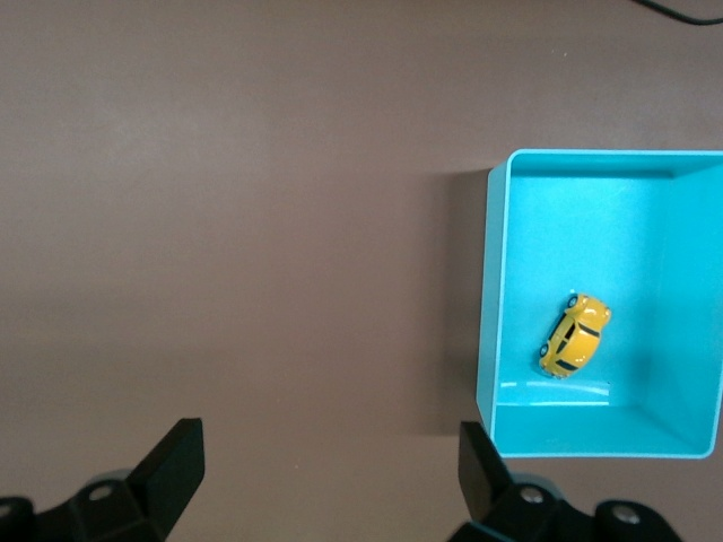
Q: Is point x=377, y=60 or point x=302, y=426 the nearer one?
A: point x=377, y=60
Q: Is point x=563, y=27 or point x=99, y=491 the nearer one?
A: point x=99, y=491
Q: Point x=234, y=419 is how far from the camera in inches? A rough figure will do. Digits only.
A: 22
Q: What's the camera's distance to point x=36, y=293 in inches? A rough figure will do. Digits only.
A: 21
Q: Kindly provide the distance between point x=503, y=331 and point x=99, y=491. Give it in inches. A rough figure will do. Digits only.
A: 20
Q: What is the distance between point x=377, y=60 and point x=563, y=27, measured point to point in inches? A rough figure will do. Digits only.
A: 8
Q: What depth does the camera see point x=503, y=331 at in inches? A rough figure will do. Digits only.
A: 22
